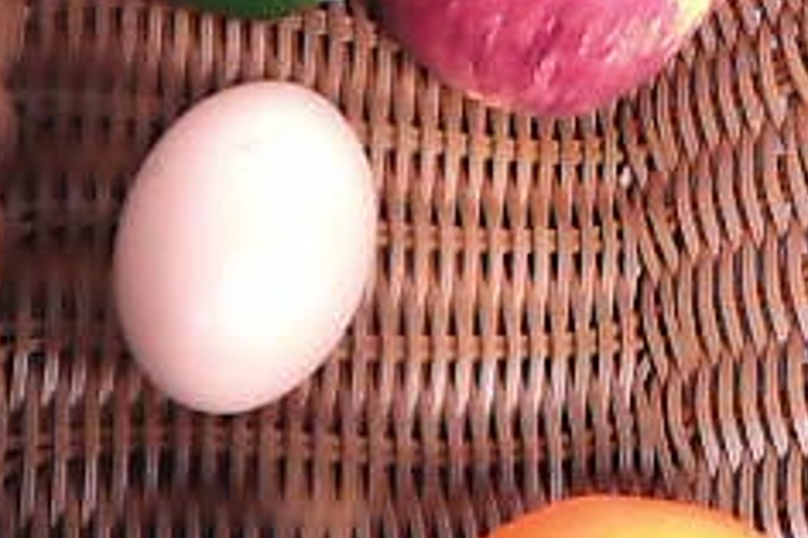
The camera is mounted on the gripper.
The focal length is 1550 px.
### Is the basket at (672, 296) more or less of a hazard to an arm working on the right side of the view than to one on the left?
More

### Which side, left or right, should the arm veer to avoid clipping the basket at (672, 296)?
Left

